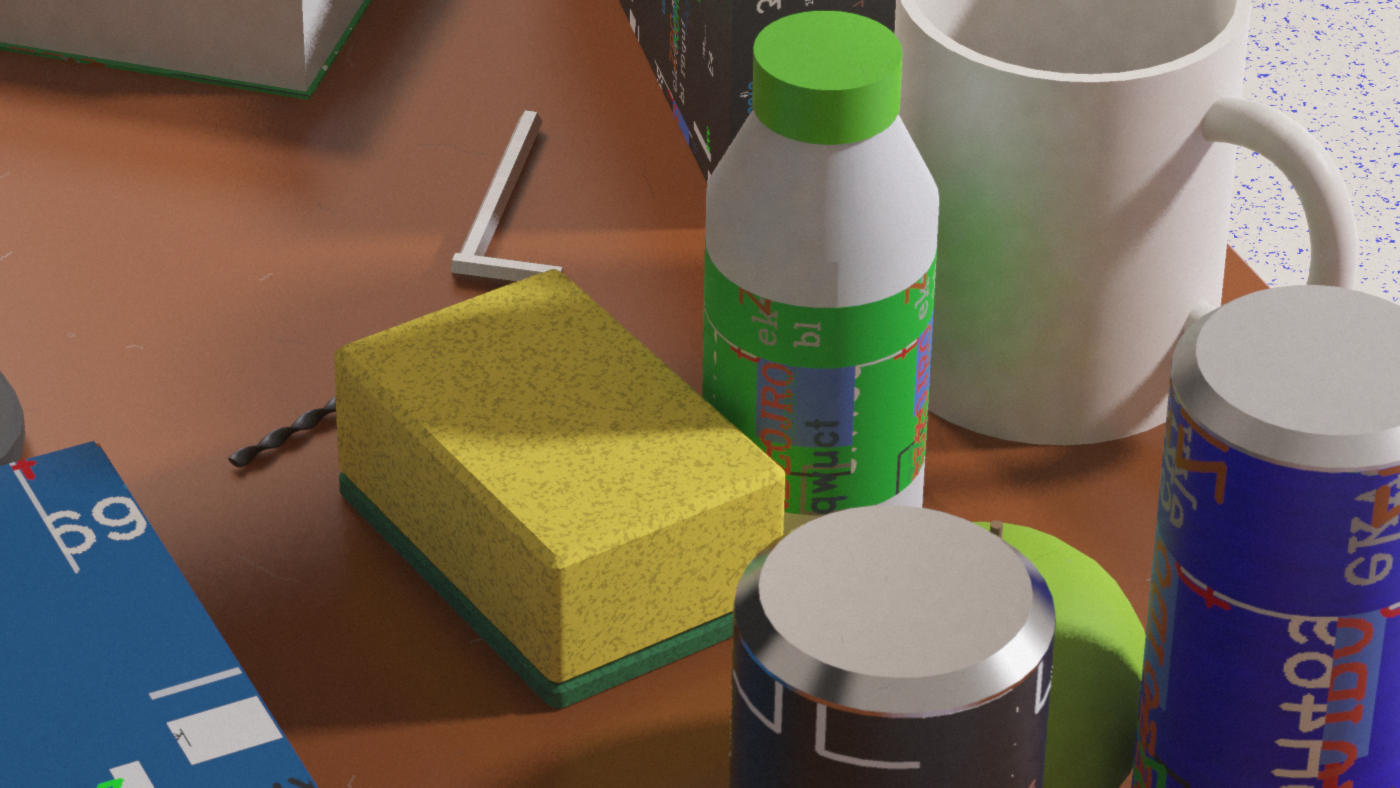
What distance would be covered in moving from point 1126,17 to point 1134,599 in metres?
0.140

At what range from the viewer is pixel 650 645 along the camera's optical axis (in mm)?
930

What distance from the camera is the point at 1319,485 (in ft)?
2.556

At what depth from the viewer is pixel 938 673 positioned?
2.378 ft

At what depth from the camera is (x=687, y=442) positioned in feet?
3.051

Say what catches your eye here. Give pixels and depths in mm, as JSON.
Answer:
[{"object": "hex key", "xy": [492, 214], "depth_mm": 1057}, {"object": "sponge", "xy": [554, 483], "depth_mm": 918}]

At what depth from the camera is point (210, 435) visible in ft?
3.264

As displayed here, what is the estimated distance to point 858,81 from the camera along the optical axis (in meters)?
0.901

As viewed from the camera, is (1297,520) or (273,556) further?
(273,556)

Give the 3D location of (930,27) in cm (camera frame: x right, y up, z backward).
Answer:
(4.9, 7.8, -95.6)

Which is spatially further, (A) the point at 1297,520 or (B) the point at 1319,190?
(B) the point at 1319,190

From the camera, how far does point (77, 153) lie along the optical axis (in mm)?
1084

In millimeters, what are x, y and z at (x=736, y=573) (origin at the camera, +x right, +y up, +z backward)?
(8, -37, -930)

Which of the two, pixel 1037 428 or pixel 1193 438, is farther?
pixel 1037 428

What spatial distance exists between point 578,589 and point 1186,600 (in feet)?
0.482

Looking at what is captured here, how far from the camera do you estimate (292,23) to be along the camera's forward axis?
1095 mm

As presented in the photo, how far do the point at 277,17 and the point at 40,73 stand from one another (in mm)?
64

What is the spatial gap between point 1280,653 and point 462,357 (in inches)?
8.71
